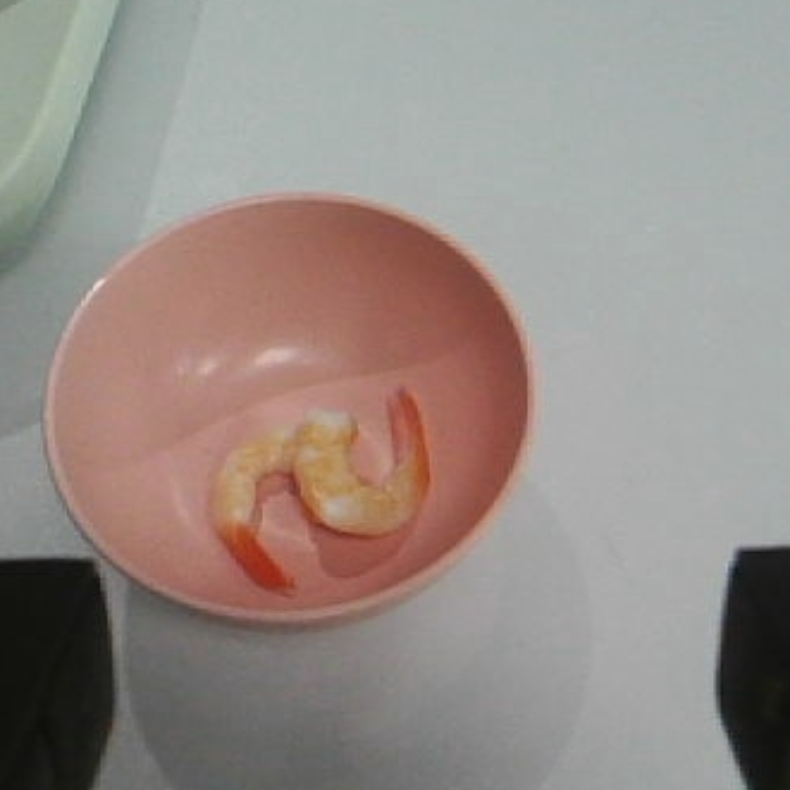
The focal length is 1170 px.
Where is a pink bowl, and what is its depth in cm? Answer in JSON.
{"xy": [268, 311], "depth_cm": 37.2}
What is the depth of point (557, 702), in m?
0.337
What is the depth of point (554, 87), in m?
0.468
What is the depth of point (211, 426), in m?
0.368
